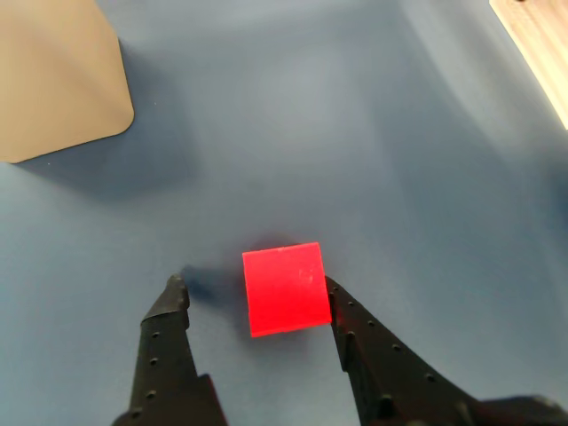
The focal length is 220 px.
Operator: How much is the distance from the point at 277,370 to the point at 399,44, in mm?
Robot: About 243 mm.
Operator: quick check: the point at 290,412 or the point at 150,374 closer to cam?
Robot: The point at 150,374.
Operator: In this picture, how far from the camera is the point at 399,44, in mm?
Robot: About 166 mm.
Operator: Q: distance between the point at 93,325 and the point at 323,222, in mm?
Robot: About 149 mm.
